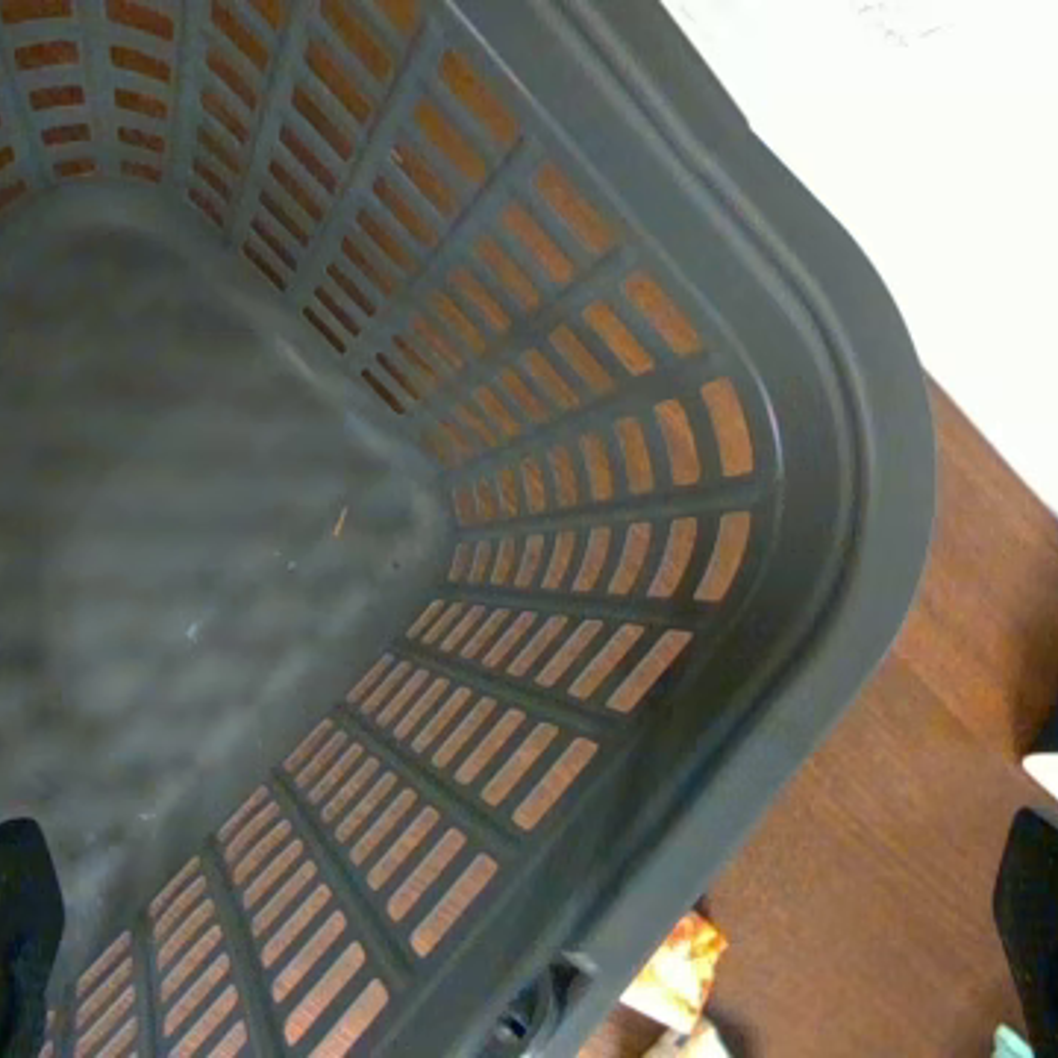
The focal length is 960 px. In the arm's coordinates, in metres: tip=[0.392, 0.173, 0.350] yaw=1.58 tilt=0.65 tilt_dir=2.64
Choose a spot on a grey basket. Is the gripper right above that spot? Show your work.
Grey basket: pixel (404, 398)
Spot straight below the gripper: (257, 680)
Offset right in the image ≈ 0.052 m
Offset up in the image ≈ 0.120 m
Image right, in the arm's axes = (cos(yaw), sin(yaw)) = (cos(1.58), sin(1.58)) = (-0.009, 1.000)
Image up, in the arm's axes = (-sin(yaw), cos(yaw)) = (-1.000, -0.009)
Move = offset right · image right + offset up · image up = 0.052 · (-0.009, 1.000) + 0.120 · (-1.000, -0.009) = (-0.120, 0.051) m
Goal = tip + move = (0.392, 0.173) + (-0.120, 0.051) = (0.272, 0.224) m
Length of the move = √((-0.120)² + 0.051²) = 0.130 m
Lined up (within 0.02 m)? 0.130 ≥ 0.02, so no
